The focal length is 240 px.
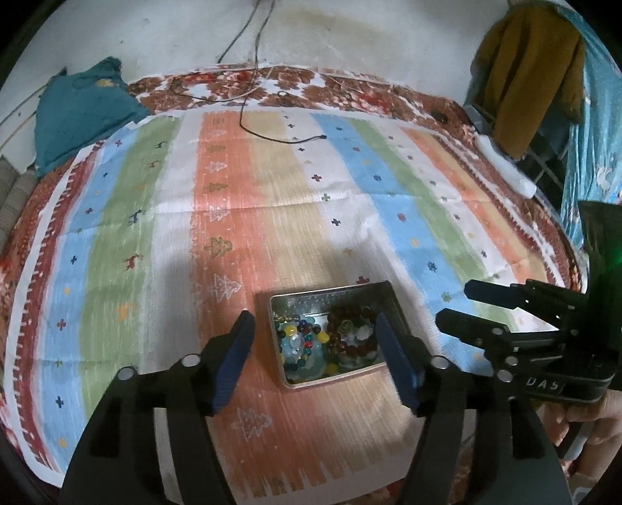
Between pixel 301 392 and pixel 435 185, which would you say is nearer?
pixel 301 392

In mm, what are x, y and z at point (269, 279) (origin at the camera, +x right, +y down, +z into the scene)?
(-58, 30, 305)

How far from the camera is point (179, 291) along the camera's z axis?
0.260 meters

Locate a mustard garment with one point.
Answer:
[525,70]

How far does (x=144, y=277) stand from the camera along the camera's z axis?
26.0 cm

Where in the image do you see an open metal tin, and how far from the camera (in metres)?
[331,290], 0.248 metres

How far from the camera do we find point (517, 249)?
496 mm

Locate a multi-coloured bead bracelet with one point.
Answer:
(301, 346)

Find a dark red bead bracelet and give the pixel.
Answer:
[352, 334]

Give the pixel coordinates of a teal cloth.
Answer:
(78,109)

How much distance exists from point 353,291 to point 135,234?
0.328m

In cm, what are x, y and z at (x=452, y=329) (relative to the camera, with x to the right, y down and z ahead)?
(9.1, 4.9, 13.4)

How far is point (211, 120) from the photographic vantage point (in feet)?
1.669

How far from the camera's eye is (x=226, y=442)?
0.570ft

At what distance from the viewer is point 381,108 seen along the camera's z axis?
0.794 metres

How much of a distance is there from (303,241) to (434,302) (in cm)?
22.3

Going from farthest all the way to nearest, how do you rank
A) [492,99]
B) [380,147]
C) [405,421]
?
1. [492,99]
2. [380,147]
3. [405,421]

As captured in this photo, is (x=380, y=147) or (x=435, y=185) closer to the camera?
(x=435, y=185)

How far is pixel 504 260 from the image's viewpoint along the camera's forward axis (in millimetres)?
448

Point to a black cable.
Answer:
(273, 139)

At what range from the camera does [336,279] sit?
32.9 centimetres

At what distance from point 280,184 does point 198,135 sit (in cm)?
26.4

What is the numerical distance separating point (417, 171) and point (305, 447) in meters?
0.639
